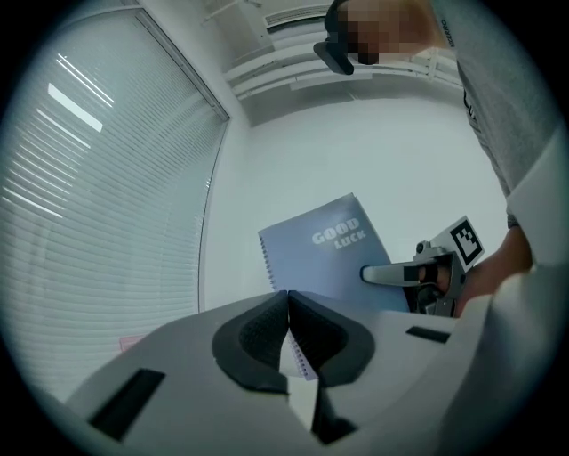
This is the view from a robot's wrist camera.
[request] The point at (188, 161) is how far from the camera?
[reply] Relative to the camera, the point at (188, 161) sits at a depth of 514 mm.
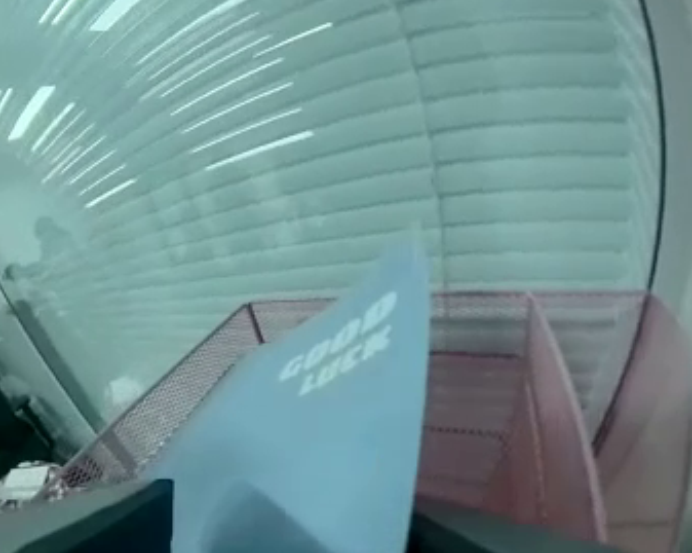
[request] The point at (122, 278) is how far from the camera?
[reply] Relative to the camera, the point at (122, 278) sits at a depth of 354 mm.
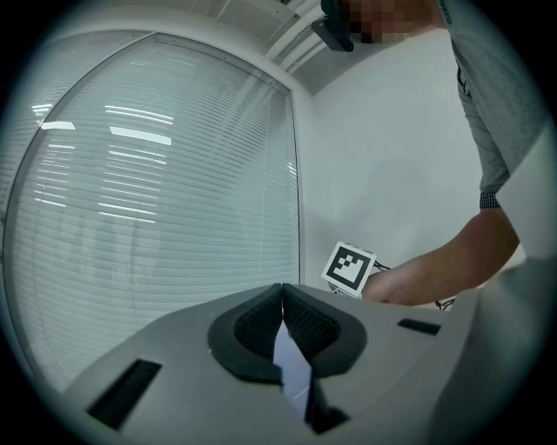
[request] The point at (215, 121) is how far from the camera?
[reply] Relative to the camera, the point at (215, 121) sits at a depth of 409 mm.
